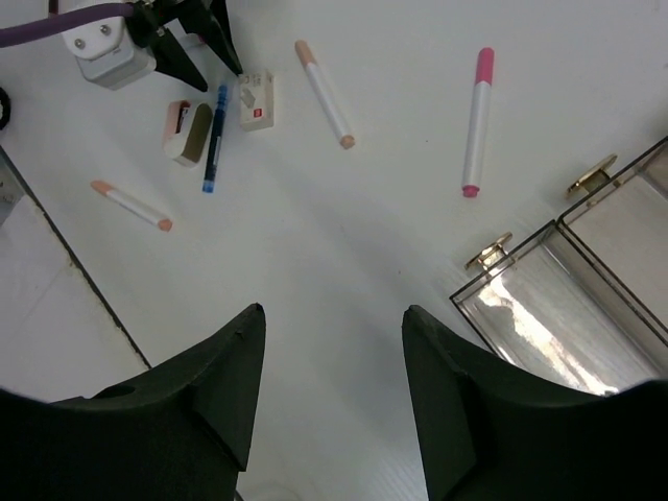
TCP to the blue pen seen at (219, 119) along tool axis: 29.5 centimetres.
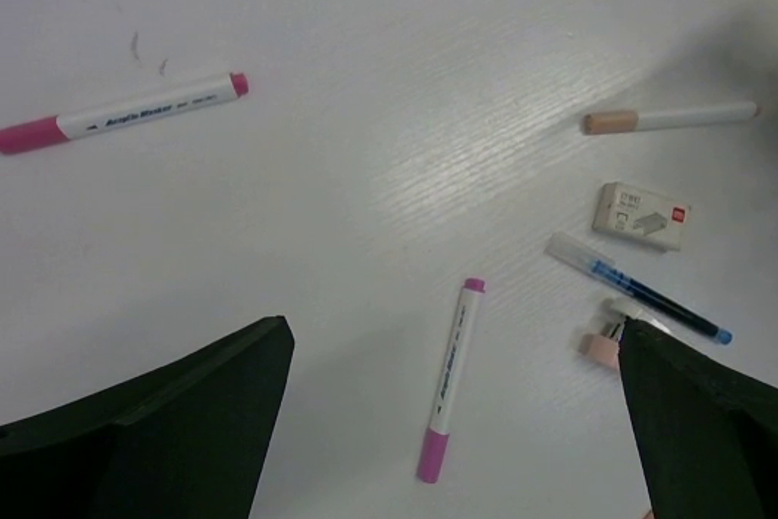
TCP to the blue pen seen at (564, 247) along tool axis: 15.3 centimetres.
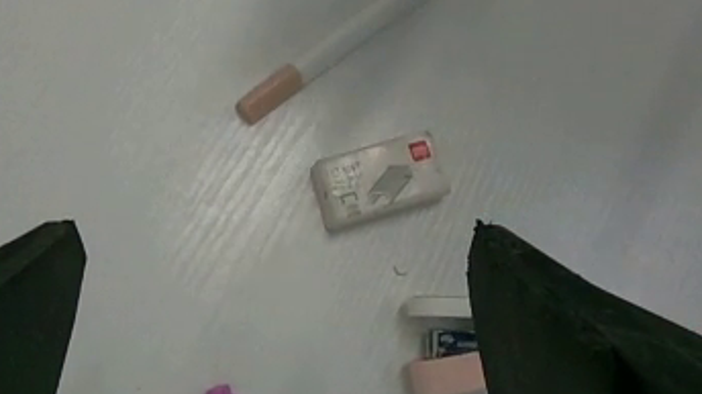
TCP to the magenta cap seen at (221, 392) along tool axis: 5.2 centimetres.
